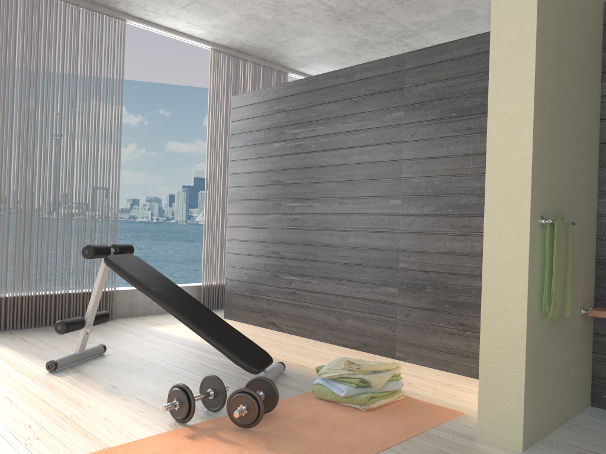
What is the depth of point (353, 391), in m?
2.767
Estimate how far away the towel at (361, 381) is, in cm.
282.9
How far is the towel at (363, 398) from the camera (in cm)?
278.9
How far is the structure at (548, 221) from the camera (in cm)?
230.6
